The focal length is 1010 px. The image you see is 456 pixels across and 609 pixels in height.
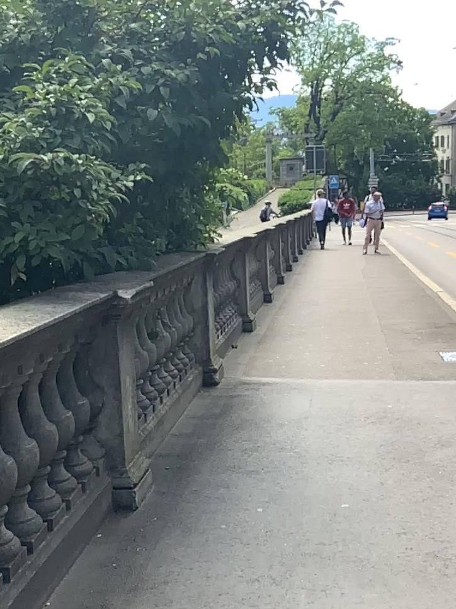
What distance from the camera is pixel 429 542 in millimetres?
4045

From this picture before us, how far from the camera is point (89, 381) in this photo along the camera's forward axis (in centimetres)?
444

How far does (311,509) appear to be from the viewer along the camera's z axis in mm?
4516

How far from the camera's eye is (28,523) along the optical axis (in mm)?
3649

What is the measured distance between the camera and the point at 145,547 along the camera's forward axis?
410 centimetres

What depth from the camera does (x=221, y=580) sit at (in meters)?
3.72

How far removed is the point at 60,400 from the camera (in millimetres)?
4051

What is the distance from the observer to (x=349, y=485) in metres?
4.79

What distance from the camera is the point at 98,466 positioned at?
14.9 feet
